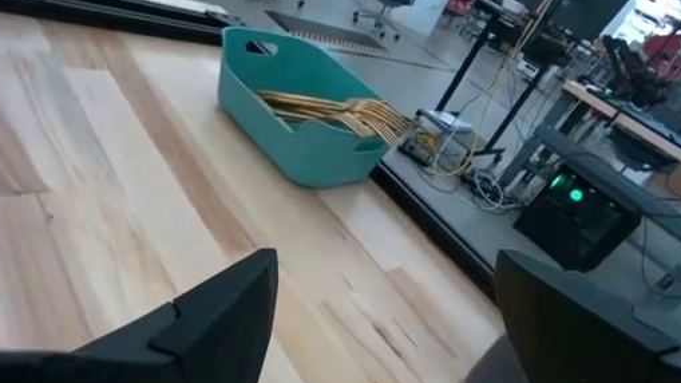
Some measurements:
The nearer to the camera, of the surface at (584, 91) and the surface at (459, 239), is the surface at (459, 239).
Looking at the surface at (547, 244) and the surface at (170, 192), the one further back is the surface at (547, 244).
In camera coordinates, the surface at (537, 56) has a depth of 2.83 metres.
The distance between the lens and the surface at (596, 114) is 2.64 metres.
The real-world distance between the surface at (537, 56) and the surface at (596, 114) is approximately 0.54 metres.
